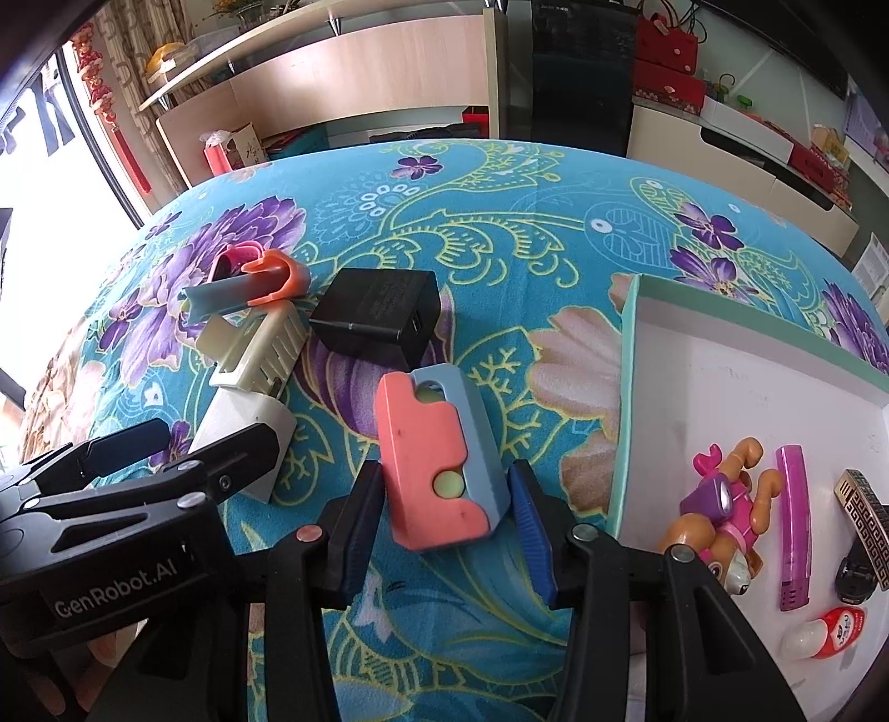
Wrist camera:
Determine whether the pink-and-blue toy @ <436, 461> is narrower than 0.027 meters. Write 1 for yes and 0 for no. 0
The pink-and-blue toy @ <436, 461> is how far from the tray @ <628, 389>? The distance is about 0.071 meters.
